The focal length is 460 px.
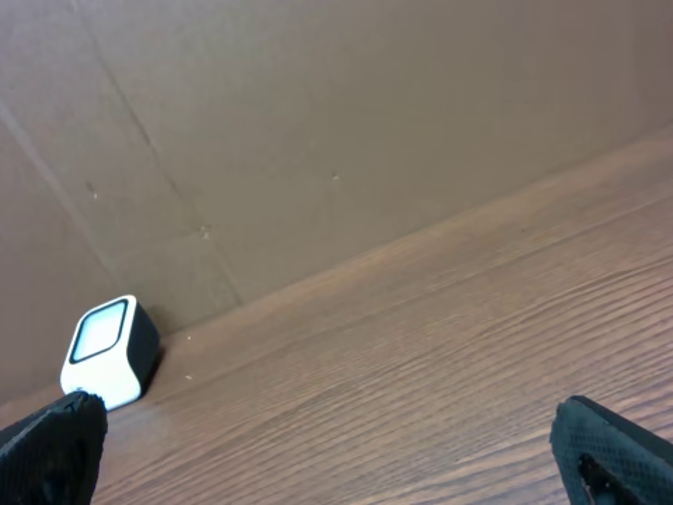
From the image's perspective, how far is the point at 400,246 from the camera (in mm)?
623

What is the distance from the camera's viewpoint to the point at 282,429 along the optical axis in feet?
1.30

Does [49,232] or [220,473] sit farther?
[49,232]

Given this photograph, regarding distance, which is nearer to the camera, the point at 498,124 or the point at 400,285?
the point at 400,285

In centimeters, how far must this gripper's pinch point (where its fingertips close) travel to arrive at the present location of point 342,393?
32.4

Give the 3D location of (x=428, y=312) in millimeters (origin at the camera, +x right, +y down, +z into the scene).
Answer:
(94, 61, 463)

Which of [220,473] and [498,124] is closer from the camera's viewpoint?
[220,473]

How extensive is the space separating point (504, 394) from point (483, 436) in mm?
39

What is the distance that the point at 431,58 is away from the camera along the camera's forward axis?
56.3cm

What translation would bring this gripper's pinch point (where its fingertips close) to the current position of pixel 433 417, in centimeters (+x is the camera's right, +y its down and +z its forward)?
(7.3, 8.9, 24.5)

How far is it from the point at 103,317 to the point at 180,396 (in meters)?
0.17

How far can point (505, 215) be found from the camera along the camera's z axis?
57.7 centimetres

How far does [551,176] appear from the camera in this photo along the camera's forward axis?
0.63 metres

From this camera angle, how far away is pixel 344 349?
0.47 metres

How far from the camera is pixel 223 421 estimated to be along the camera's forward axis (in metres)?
0.44

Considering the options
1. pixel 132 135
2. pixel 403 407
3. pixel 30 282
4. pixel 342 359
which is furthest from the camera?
pixel 30 282

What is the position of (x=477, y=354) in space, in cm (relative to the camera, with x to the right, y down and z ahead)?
(11.9, 8.5, 38.1)

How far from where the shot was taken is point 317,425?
38.3 centimetres

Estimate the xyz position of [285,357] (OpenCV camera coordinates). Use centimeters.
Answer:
(-5.5, 11.4, 49.6)

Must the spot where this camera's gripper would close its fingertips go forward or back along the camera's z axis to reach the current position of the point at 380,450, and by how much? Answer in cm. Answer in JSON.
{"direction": "forward", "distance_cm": 23.8}

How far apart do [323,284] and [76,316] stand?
14.38 inches

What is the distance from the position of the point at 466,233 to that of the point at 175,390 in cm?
40.0

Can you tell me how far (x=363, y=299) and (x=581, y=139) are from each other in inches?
14.85

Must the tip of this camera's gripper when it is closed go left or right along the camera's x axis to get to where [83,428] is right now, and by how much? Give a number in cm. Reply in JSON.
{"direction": "left", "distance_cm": 4.9}

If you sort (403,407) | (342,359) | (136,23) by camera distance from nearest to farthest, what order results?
(403,407), (342,359), (136,23)

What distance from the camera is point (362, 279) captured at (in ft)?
1.91

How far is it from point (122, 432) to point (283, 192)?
1.121 feet
